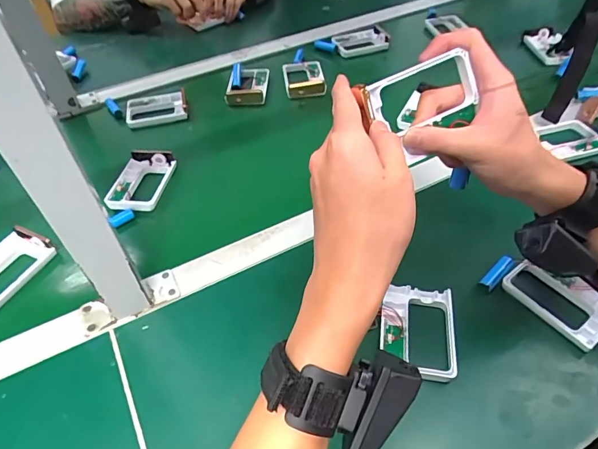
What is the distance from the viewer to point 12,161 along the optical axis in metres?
0.271

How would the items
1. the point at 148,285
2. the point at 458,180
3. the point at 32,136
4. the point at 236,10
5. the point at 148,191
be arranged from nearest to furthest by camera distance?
the point at 32,136, the point at 458,180, the point at 148,285, the point at 148,191, the point at 236,10

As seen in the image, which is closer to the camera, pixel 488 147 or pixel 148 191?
pixel 488 147

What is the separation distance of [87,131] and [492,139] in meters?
0.694

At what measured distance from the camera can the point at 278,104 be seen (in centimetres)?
70.6

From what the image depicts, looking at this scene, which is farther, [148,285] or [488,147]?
[148,285]

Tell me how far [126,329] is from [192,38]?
765 mm

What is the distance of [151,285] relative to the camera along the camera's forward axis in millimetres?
456

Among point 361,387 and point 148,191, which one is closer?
point 361,387

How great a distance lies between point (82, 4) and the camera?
0.909 m

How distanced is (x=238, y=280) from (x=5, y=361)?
0.781ft

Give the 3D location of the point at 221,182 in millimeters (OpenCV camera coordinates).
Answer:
(-125, -67, 666)

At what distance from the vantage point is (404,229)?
0.819 ft

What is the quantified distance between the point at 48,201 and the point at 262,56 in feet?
1.959

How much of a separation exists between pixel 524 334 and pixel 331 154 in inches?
11.61

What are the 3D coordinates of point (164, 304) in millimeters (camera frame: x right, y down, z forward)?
(-143, 85, 443)

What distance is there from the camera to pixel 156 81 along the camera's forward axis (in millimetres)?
762

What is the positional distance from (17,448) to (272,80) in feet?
2.106

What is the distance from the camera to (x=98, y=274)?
14.53 inches

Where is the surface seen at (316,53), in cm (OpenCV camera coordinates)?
(3.4, -34.1, 83.0)

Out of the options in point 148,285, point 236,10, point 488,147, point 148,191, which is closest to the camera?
point 488,147

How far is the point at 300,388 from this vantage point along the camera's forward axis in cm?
22.8

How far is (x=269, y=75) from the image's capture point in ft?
2.519
